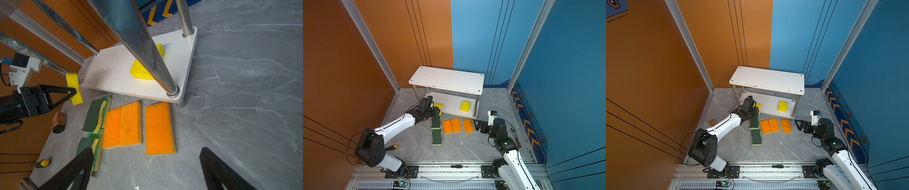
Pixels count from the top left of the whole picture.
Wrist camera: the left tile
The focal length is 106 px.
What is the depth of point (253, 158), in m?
0.18
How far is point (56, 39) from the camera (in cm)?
71.6
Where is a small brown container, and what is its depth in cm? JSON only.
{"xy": [59, 122], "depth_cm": 53.3}
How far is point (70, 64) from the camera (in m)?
0.79
